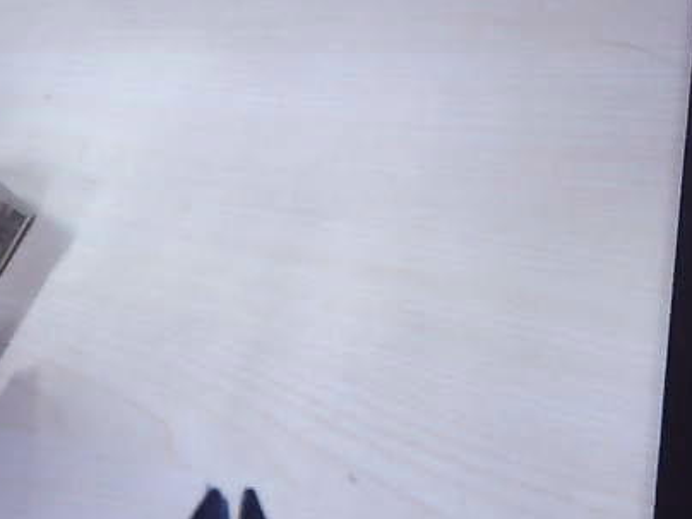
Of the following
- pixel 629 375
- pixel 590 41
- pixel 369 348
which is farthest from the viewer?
pixel 590 41

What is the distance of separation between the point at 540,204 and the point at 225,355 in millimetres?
117

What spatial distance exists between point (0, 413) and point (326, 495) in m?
0.128

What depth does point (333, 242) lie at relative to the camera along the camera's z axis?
0.898 ft

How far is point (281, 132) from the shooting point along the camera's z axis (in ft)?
0.986

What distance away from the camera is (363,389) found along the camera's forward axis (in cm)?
24.9

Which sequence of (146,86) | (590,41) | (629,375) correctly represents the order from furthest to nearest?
1. (146,86)
2. (590,41)
3. (629,375)

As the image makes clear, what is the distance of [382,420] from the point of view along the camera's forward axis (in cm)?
24.3

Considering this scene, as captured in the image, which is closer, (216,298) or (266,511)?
(266,511)

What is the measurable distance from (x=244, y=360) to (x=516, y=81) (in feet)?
0.454

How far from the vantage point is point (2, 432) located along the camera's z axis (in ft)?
0.916

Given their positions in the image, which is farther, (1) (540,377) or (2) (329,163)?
(2) (329,163)

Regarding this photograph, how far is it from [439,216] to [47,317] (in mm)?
153

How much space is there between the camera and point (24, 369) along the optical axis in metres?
0.288

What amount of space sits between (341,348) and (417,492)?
0.050 metres

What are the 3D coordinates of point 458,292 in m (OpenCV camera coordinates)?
(0.036, 0.010, 0.253)

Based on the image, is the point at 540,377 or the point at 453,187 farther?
the point at 453,187

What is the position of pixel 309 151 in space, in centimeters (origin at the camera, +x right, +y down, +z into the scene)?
(-1.4, -4.1, 29.4)

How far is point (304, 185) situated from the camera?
287 mm

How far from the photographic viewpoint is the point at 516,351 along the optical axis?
241 millimetres

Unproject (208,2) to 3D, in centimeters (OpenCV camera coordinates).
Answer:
(-6.3, -11.7, 34.4)

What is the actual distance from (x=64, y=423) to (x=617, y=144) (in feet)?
0.692

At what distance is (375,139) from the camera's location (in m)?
0.287
